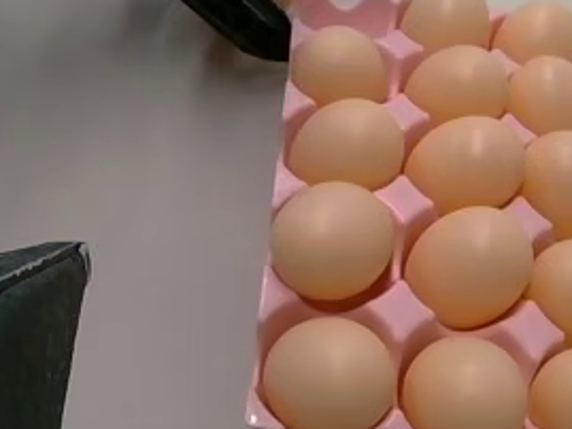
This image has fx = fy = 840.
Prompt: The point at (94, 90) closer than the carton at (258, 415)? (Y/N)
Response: N

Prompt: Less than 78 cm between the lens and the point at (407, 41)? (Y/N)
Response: Y

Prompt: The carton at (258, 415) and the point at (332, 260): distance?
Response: Around 56 mm, point to point.

